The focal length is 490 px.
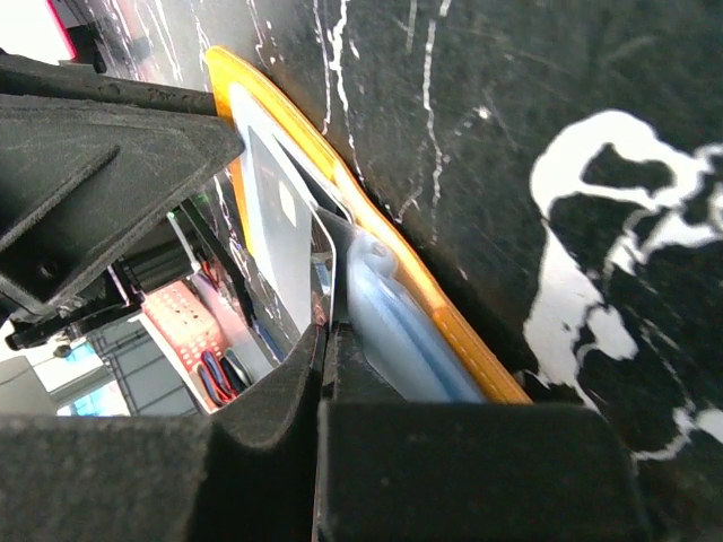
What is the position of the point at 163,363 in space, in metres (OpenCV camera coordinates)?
(-1.060, 0.493, 2.587)

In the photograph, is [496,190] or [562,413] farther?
[496,190]

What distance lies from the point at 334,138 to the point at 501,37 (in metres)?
0.058

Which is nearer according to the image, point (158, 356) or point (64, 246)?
point (64, 246)

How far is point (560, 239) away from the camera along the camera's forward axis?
0.226 feet

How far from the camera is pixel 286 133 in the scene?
126 millimetres

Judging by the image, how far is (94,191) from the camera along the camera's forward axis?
0.476 feet

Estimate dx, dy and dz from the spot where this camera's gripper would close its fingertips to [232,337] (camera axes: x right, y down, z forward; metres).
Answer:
(-0.174, 0.075, 0.545)

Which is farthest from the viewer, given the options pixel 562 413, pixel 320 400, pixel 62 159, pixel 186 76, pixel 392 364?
pixel 186 76

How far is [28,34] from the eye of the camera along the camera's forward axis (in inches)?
14.89

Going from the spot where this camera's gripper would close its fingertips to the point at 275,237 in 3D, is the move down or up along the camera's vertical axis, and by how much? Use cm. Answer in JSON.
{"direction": "up", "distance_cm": 3.1}

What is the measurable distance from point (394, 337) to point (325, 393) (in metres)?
0.023

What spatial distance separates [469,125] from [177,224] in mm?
366

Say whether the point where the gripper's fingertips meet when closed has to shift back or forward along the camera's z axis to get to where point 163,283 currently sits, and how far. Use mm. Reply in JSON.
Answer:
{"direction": "forward", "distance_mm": 258}

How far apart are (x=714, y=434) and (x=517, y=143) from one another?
45 mm

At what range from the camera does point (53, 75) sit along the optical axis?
0.492 feet

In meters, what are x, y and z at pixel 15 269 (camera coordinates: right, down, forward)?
(-0.104, 0.000, 0.144)

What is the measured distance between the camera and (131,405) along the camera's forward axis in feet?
8.007

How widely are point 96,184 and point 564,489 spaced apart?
151 mm

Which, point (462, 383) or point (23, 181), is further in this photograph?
point (23, 181)

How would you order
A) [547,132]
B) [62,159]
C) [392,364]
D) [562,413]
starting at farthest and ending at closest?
[62,159] > [392,364] > [547,132] > [562,413]

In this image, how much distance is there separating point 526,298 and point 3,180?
0.144 meters

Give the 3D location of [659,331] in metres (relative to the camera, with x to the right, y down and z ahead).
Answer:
(0.038, 0.008, 0.062)

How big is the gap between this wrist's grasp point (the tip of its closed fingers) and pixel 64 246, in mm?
87

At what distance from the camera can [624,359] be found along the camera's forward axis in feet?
0.227

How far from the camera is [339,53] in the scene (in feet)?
0.314

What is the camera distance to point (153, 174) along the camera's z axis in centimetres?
14.7
